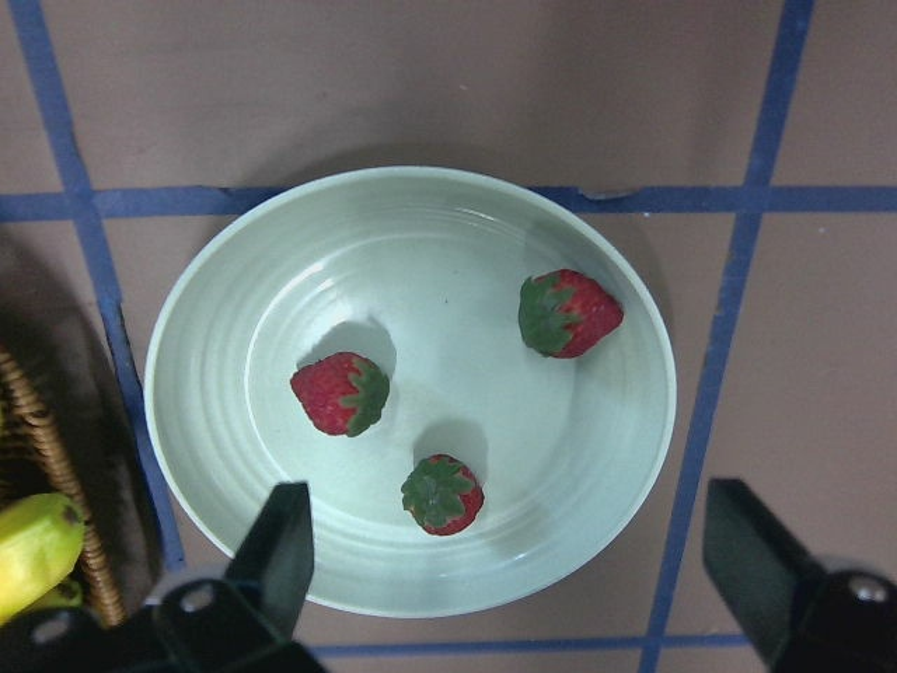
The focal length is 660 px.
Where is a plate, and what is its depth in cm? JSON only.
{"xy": [397, 265], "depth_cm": 23.4}
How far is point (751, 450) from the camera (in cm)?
28.9
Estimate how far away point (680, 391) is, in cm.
27.2
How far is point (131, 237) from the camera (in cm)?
23.2
